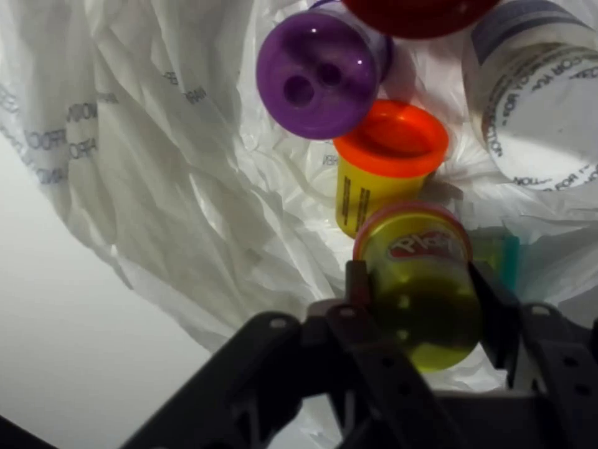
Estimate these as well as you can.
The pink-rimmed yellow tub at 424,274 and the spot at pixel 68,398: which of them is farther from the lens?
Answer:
the spot at pixel 68,398
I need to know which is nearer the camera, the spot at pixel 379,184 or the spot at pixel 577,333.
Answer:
the spot at pixel 577,333
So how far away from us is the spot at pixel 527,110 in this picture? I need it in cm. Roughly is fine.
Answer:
12 centimeters
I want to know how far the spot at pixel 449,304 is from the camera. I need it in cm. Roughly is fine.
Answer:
14 centimeters
